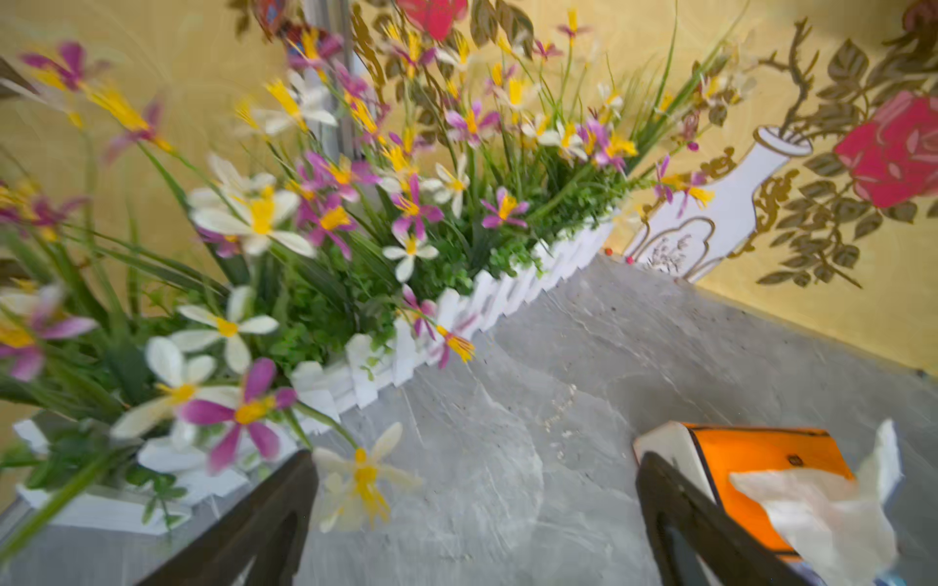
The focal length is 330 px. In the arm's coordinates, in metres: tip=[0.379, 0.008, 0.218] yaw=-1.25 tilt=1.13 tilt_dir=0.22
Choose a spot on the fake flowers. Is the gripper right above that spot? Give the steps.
Fake flowers: pixel (406, 212)
Going straight down, the gripper lands at: (417, 520)
Error right in the image ≈ -0.033 m
Error up in the image ≈ 0.136 m
Image right, in the arm's axes = (cos(yaw), sin(yaw)) = (cos(-1.25), sin(-1.25)) = (0.315, -0.949)
Image up, in the arm's axes = (-sin(yaw), cos(yaw)) = (0.949, 0.315)
Move = error right * image right + error up * image up = -0.033 * (0.315, -0.949) + 0.136 * (0.949, 0.315) = (0.119, 0.074) m
Target = tip + move = (0.379, 0.008) + (0.119, 0.074) = (0.498, 0.082) m
Distance to move = sqrt(0.119^2 + 0.074^2) = 0.140 m
Lined up (within 0.02 m)? 0.140 >= 0.02, so no
